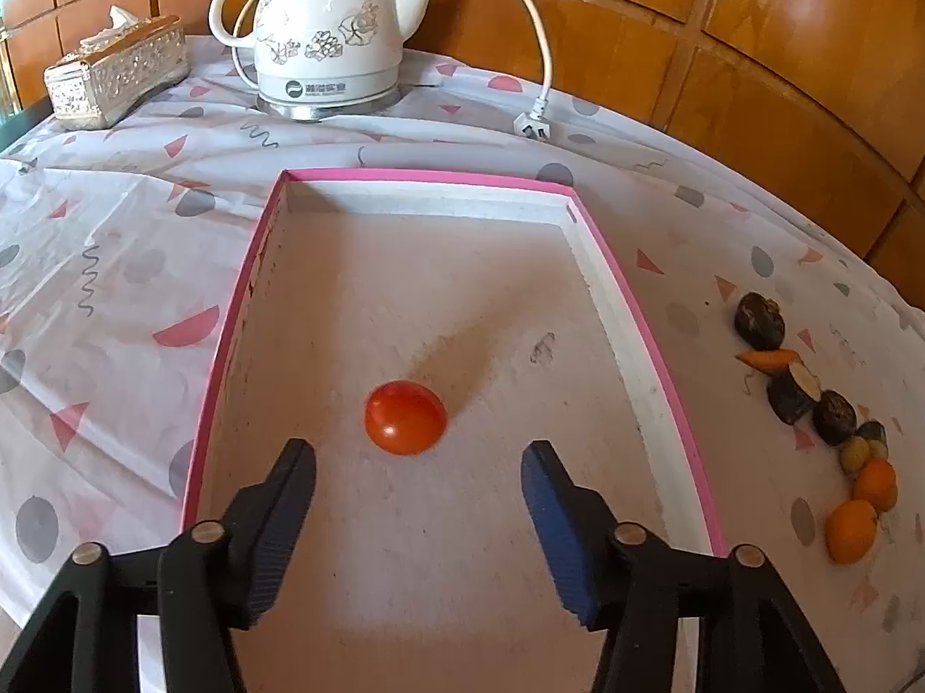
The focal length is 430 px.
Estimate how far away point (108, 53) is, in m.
0.316
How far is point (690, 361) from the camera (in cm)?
22.4
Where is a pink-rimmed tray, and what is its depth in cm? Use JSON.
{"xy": [624, 293], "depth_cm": 20.5}
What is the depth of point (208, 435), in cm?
13.9
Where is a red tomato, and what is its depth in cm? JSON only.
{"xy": [405, 417], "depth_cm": 15.5}
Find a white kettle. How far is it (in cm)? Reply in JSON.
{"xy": [324, 36], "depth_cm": 30.3}
